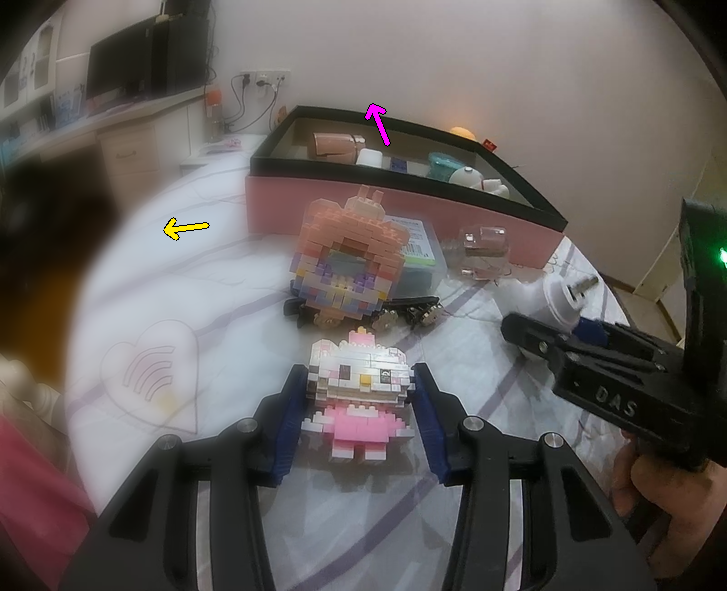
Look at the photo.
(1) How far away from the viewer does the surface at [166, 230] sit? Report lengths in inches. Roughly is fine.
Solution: The scene depth at the surface at [166, 230] is 7 in.
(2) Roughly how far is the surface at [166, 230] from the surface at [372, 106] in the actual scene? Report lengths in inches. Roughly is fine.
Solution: The straight-line distance between the surface at [166, 230] and the surface at [372, 106] is 50 in.
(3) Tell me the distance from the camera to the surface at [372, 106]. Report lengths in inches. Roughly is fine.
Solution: The camera is separated from the surface at [372, 106] by 43 in.
